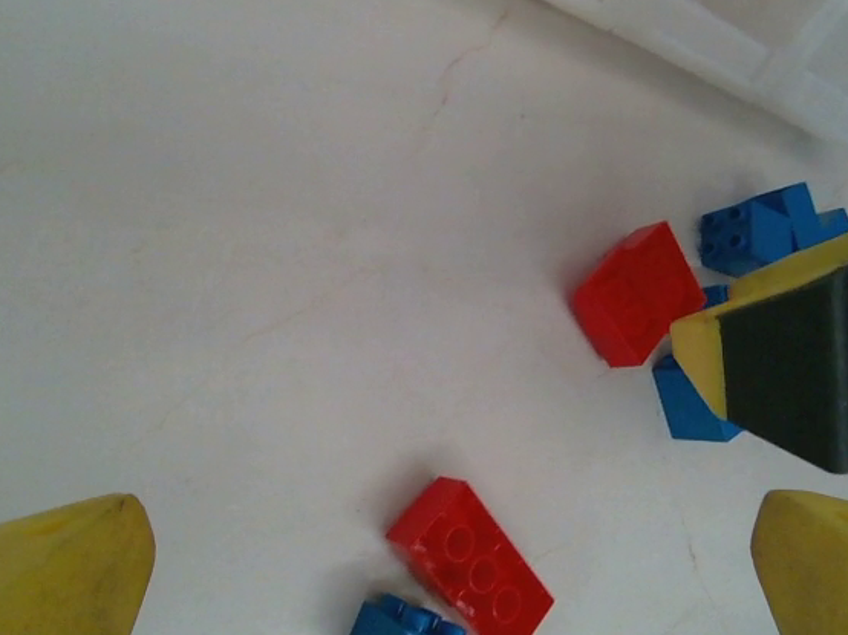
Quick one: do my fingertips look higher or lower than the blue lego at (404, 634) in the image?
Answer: Higher.
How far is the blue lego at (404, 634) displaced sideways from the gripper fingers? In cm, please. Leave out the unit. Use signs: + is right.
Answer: -1.3
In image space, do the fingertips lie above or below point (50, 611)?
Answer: Above.
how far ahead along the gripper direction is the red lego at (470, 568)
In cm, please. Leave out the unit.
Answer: 8.3
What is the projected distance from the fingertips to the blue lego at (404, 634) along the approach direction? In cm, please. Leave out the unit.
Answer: 5.5
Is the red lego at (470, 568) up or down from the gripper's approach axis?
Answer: down
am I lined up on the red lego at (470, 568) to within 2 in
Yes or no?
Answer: No.
